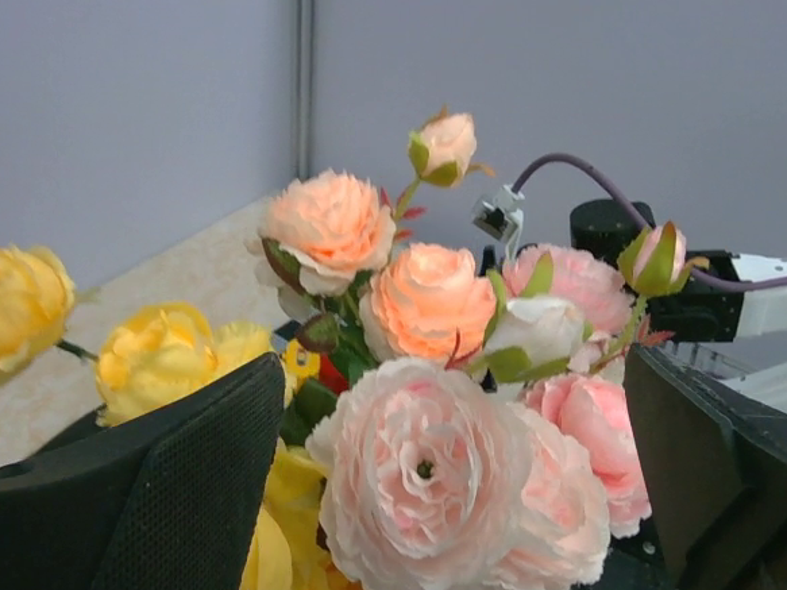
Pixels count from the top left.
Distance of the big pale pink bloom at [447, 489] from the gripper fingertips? Roughly 4.3 centimeters.
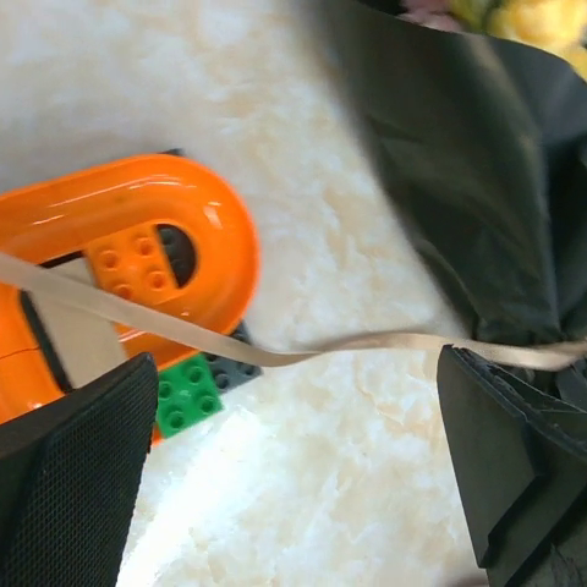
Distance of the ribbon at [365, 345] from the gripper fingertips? Roughly 18.8 centimeters.
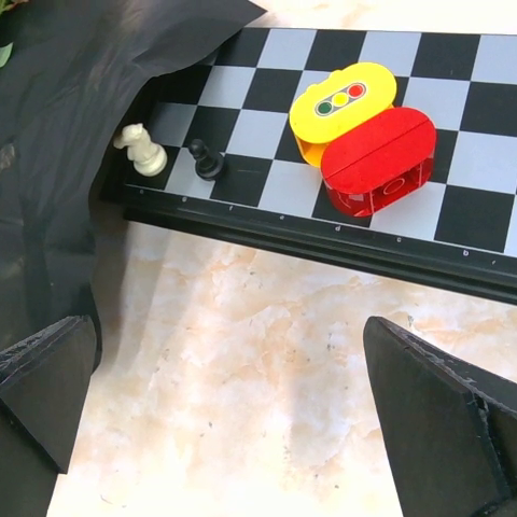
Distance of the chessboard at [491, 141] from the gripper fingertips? Roughly 21.1 centimeters.
